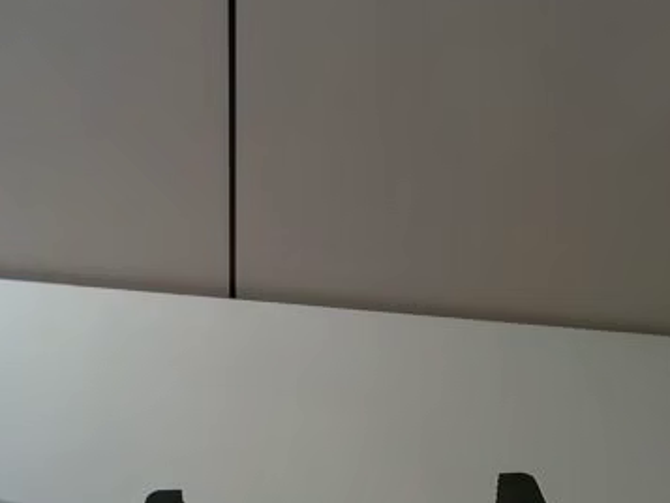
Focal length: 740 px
Prompt: Give me the depth of the point at (312, 303). Give it in cm.
Response: 51.7cm

Prompt: How far is the point at (250, 59) from me, looking through this camera in cm?
Response: 42.9cm

Prompt: How far into the scene is the point at (470, 411), counting from the camera in cm?
Response: 42.7cm

